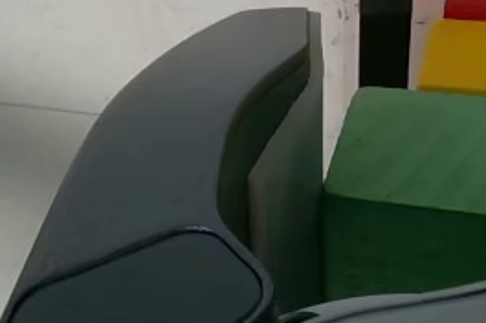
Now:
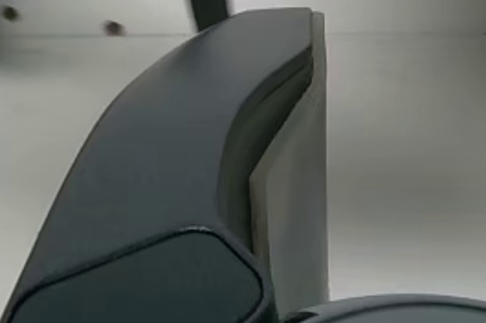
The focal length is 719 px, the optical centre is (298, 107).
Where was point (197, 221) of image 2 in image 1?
on the gripper
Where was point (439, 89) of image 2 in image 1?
hidden
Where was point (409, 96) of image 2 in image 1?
hidden
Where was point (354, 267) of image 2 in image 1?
out of view
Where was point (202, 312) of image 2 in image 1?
on the gripper
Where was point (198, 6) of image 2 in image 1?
out of view
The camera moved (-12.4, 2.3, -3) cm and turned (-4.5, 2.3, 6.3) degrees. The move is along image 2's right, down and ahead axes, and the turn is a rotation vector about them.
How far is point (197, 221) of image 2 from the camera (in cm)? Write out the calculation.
In image 1: it moves with the camera, so can't triangulate
Depth ≈ 7.6 cm
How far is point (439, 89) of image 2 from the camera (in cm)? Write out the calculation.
In image 1: hidden, so can't triangulate
Depth ≈ 33.3 cm
